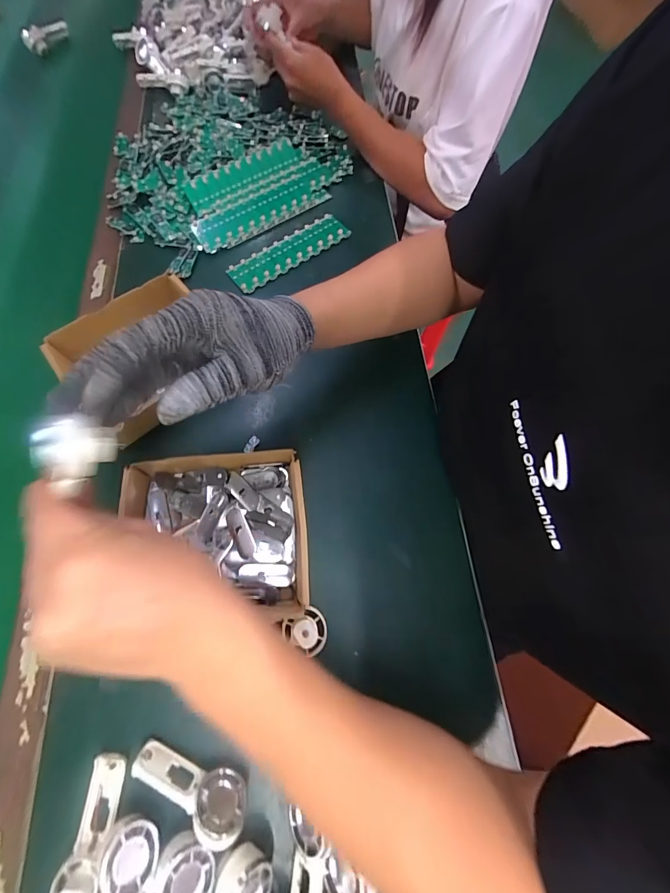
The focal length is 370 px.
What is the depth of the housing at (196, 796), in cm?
29.2
